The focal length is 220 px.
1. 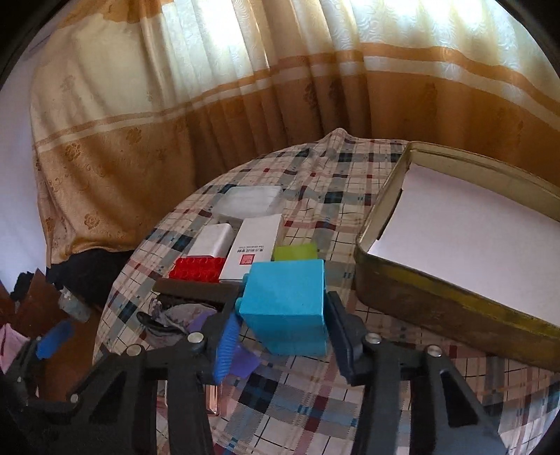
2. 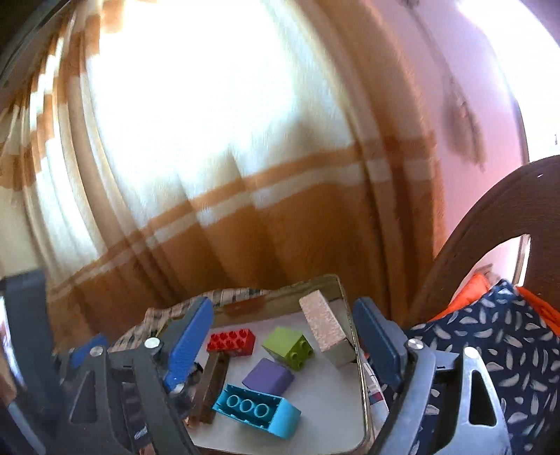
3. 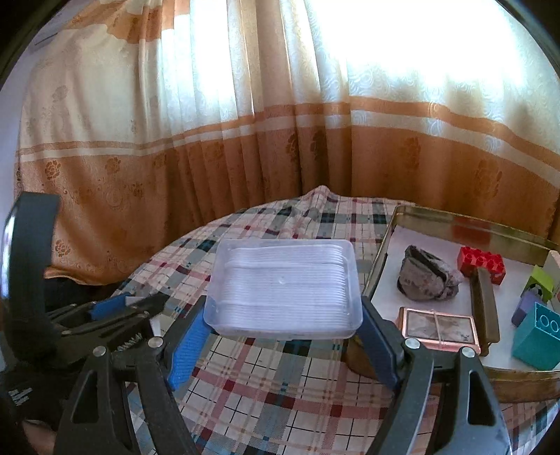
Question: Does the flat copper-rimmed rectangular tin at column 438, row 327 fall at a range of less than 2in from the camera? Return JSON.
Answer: {"result": false}

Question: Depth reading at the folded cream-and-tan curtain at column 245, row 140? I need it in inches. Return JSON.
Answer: {"result_in": 24.0}

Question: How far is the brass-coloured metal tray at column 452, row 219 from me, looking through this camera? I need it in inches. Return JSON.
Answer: {"result_in": 8.2}

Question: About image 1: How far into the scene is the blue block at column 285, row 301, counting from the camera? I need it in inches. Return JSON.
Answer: {"result_in": 3.8}

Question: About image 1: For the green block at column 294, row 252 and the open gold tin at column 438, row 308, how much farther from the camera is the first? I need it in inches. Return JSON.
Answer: {"result_in": 2.4}

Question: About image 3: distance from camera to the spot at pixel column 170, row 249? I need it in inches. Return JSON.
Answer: {"result_in": 11.7}

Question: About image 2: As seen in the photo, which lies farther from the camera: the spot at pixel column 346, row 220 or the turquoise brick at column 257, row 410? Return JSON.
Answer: {"result": "spot at pixel column 346, row 220"}

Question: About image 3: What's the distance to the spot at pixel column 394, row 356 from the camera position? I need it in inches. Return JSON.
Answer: {"result_in": 2.5}

